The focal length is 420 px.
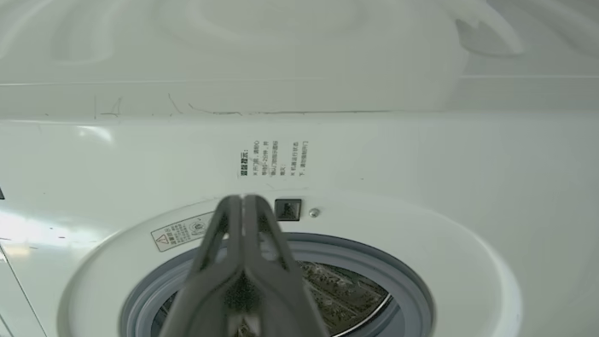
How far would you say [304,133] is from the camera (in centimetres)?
29.7

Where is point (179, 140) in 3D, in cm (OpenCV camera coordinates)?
(-8.4, -2.0, 28.7)

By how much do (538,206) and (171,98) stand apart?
304 millimetres

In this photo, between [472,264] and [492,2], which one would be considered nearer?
[472,264]

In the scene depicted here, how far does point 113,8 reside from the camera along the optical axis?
1.582 feet

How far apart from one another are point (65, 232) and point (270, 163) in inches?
7.13

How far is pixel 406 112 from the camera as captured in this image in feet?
0.996

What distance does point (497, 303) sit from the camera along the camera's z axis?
0.465m

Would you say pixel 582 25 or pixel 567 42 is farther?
pixel 582 25

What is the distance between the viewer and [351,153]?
0.312 metres

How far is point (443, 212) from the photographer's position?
0.357m

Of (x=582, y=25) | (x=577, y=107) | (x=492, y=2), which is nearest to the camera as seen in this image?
(x=577, y=107)

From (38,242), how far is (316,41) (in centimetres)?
31.0

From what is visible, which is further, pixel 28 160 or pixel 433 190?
pixel 433 190

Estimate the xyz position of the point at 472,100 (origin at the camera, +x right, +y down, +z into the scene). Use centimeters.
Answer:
(12.2, -4.8, 32.3)

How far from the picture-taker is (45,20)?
434 mm

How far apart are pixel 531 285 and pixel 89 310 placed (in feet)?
1.444

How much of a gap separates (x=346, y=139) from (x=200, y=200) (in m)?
0.117

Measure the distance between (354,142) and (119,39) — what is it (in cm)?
25.4

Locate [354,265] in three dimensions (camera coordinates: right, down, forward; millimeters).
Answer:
(50, 92, 406)

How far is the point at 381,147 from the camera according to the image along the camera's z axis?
31.2 centimetres

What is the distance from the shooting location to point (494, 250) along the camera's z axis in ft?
1.288

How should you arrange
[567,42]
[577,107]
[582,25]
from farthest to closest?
[582,25], [567,42], [577,107]
